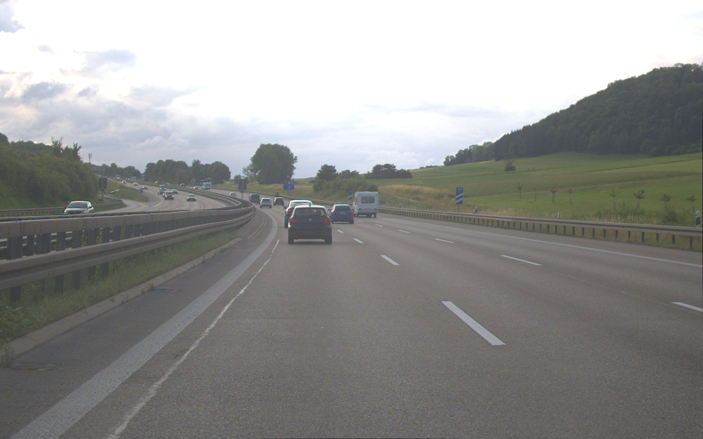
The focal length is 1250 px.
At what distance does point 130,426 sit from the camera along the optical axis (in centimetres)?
844

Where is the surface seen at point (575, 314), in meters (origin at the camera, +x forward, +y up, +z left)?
(17.29, -1.36, -3.12)

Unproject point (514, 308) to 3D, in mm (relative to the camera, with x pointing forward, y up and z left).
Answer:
(17957, -1336, -2361)

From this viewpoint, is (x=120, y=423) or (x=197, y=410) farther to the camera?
(x=197, y=410)

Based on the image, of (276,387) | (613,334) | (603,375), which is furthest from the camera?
(613,334)

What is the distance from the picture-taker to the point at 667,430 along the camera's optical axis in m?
8.38

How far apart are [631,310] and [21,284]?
8654mm

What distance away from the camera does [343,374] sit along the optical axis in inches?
436

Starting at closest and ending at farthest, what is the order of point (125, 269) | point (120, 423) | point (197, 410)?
1. point (120, 423)
2. point (197, 410)
3. point (125, 269)

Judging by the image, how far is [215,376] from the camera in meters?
11.0

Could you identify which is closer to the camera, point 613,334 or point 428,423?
point 428,423

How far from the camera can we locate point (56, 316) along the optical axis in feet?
48.0

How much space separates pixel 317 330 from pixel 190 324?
5.24 ft

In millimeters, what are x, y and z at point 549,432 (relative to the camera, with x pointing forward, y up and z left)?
(8330, -1434, -1331)

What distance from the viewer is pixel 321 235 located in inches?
1773

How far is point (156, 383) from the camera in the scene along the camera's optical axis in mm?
10383

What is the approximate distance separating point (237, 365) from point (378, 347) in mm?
1936

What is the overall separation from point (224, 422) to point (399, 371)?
2.92m

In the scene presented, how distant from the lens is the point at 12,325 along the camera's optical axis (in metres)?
12.9

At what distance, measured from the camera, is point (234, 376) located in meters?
11.0

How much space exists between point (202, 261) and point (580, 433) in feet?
71.9

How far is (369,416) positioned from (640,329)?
7.08 meters

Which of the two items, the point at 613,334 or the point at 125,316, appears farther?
the point at 125,316
